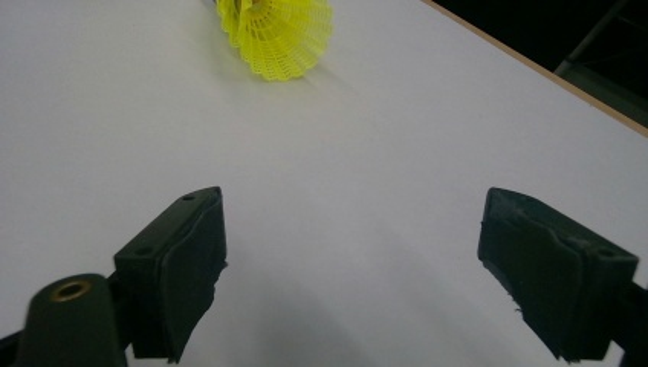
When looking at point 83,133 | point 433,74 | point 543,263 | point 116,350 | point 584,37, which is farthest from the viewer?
point 584,37

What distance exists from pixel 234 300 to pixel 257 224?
0.117ft

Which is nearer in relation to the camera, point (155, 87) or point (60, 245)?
point (60, 245)

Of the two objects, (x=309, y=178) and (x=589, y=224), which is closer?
(x=309, y=178)

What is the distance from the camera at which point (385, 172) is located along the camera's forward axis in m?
0.195

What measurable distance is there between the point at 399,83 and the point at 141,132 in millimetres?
193

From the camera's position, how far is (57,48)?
0.192 metres

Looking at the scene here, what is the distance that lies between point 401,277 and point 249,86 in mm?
149

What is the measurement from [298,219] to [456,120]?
165mm

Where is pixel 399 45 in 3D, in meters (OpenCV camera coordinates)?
(0.074, -0.134, 0.321)

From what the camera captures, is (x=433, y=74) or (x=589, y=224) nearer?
(x=589, y=224)

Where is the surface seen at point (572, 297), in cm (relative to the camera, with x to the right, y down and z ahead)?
(4.9, 2.3, 6.5)

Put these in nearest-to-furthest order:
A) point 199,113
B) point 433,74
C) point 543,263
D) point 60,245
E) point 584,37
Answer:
1. point 543,263
2. point 60,245
3. point 199,113
4. point 433,74
5. point 584,37

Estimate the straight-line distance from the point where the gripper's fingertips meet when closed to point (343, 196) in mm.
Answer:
61

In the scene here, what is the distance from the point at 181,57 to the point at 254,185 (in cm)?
11.6

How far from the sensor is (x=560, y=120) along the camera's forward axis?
12.05 inches

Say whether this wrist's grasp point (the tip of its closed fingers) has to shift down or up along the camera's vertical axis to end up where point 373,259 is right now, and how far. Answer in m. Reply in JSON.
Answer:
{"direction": "down", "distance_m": 0.028}

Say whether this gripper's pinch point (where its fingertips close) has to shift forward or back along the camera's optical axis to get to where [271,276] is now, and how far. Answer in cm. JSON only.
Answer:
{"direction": "forward", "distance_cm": 2.3}

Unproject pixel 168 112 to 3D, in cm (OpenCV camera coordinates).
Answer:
(-8.4, -3.9, 18.1)

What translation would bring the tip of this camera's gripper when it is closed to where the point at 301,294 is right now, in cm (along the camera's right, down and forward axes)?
(-1.7, 3.8, 2.1)

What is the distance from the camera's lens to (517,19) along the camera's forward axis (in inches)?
57.52

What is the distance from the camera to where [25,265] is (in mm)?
114

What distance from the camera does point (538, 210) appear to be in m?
0.080

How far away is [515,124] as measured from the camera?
0.277m

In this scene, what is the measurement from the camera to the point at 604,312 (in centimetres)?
6.3

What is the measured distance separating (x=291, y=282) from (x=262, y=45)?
6.63 inches

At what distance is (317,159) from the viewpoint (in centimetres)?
18.7
